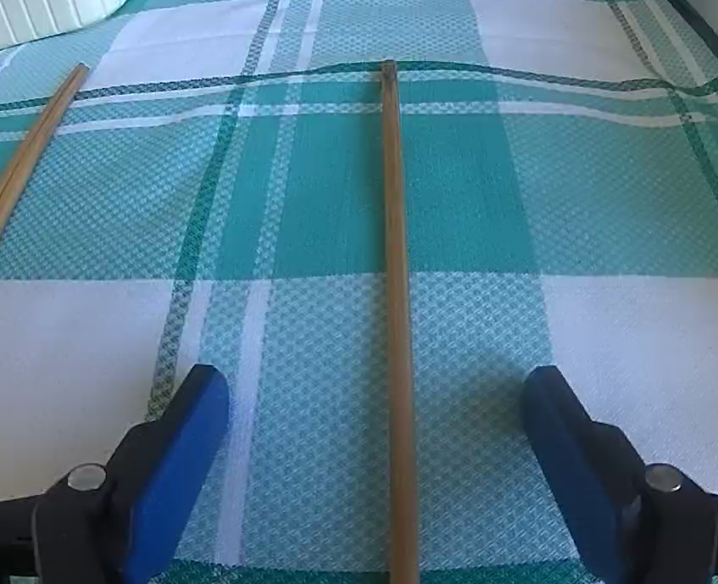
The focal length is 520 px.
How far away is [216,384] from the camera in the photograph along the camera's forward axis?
0.373 feet

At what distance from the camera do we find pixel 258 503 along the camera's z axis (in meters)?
0.109

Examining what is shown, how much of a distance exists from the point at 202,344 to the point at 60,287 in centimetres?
5.2

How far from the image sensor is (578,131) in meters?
0.168

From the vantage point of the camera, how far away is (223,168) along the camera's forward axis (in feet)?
0.537

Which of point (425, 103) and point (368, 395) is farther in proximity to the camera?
point (425, 103)

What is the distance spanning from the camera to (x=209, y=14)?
223mm

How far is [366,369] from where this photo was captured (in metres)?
0.126

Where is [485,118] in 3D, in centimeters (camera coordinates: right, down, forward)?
(4.5, -6.1, 17.3)

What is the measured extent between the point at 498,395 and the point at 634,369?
0.038 meters

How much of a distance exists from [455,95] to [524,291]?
3.38 inches

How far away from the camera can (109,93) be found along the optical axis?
0.191m

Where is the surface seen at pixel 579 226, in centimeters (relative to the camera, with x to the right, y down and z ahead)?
(6.6, -1.8, 14.6)

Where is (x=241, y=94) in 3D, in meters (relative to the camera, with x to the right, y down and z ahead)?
(-0.045, -0.074, 0.183)

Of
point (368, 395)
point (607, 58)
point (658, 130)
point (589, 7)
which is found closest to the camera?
point (368, 395)

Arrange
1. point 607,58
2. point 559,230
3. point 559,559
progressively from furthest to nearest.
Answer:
point 607,58 → point 559,230 → point 559,559

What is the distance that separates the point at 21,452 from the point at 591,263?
165mm

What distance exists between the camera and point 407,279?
0.138 meters

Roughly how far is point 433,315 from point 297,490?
5.5 cm

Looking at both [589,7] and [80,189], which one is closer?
[80,189]

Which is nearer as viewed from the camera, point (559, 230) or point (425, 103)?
point (559, 230)

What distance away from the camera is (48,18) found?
216 millimetres

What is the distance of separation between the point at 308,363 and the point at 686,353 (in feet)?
0.332
